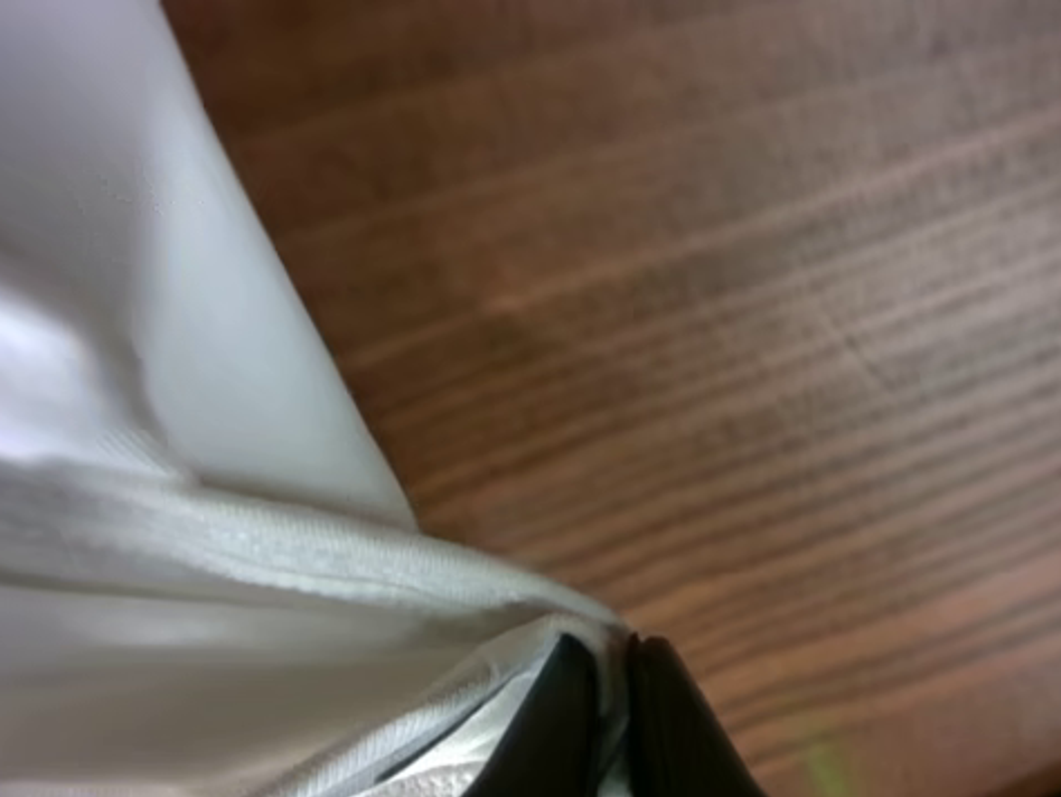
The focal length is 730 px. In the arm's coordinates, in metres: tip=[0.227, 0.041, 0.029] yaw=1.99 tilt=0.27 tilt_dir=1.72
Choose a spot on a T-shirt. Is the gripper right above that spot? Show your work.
T-shirt: pixel (119, 516)
Going straight down, the gripper lands at: (566, 487)
Gap right in the picture ≈ -0.069 m
Gap up in the picture ≈ 0.008 m (measured in the arm's xy plane; from this camera angle, the point appears below the landing spot)
Picture right, in the arm's axes = (cos(yaw), sin(yaw)) = (cos(1.99), sin(1.99)) = (-0.407, 0.913)
Picture up, in the arm's axes = (-sin(yaw), cos(yaw)) = (-0.913, -0.407)
Move = gap right · picture right + gap up · picture up = -0.069 · (-0.407, 0.913) + 0.008 · (-0.913, -0.407) = (0.021, -0.066) m
Target = tip + move = (0.227, 0.041) + (0.021, -0.066) = (0.248, -0.025) m
Length of the move = √(0.021² + (-0.066)²) = 0.069 m
Lined up (within 0.02 m)? 0.069 ≥ 0.02, so no
